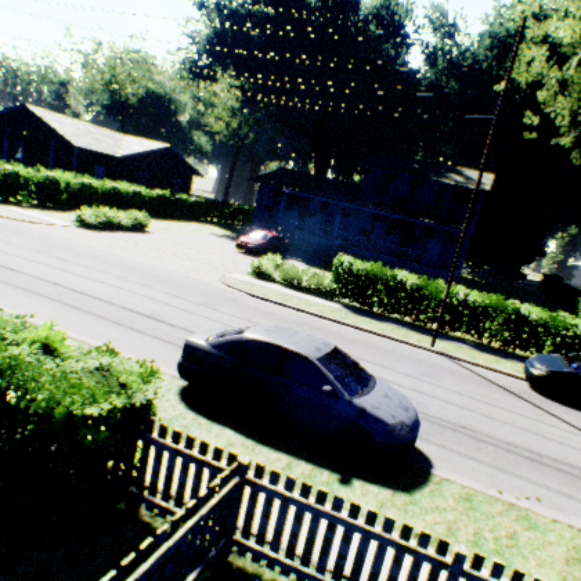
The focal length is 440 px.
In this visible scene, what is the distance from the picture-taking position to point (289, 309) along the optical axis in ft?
60.2

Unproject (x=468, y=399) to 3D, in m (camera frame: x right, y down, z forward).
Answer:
(5.12, 3.12, 12.02)

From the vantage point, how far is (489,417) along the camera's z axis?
1100 cm

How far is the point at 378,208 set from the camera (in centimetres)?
3497

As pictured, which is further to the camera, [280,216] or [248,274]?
[280,216]

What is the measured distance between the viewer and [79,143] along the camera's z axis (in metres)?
38.5

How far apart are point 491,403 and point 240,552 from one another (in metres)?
9.26

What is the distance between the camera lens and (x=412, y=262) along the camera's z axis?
36.4 m

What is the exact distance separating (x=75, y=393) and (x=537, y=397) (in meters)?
13.4

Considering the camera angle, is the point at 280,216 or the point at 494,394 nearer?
the point at 494,394

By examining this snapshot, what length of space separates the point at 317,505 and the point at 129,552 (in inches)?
88.3

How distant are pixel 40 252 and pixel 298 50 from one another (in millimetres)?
42782

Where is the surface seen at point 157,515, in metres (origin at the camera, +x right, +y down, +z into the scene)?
(-1.65, 2.87, 5.86)

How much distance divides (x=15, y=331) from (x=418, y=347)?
13131mm

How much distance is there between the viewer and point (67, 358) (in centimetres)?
618

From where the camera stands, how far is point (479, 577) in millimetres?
4156

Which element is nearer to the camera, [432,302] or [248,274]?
[432,302]

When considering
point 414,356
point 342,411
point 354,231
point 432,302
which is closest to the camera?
point 342,411

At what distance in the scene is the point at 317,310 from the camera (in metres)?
18.6

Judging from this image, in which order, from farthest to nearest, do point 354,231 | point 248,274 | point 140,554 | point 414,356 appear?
point 354,231 > point 248,274 > point 414,356 > point 140,554

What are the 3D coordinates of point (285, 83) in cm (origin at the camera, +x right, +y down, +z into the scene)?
(-18, -2220, 4868)

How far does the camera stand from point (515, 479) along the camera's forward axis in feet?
26.9

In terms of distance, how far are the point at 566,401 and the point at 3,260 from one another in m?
19.6
